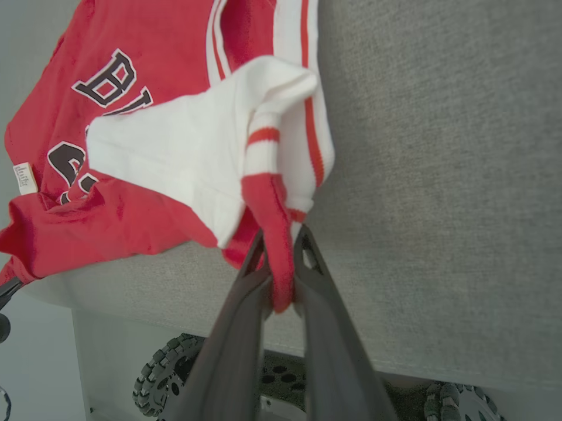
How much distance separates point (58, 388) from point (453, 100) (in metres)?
1.35

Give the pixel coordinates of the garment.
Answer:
(276, 245)

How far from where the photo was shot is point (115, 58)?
0.18 metres

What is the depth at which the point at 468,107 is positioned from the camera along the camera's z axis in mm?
95

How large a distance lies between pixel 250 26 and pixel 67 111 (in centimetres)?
19.3

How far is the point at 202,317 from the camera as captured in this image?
0.21 m

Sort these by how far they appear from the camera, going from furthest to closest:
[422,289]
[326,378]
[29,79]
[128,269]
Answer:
[29,79], [128,269], [422,289], [326,378]

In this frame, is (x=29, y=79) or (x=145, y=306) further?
(x=29, y=79)

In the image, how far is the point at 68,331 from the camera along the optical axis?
962 millimetres

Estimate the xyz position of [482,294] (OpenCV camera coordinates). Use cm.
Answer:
(7.2, 3.0, 10.5)

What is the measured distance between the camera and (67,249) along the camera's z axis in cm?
26.4

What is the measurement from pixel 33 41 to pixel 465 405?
685mm

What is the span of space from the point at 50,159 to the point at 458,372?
33.9cm

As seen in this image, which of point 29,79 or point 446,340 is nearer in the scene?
point 446,340

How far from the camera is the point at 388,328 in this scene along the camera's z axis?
13.1cm

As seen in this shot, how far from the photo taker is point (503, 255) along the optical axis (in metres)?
0.10

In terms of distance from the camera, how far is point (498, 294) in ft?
0.33

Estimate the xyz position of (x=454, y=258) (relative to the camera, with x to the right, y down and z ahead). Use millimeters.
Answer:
(63, 17, 106)
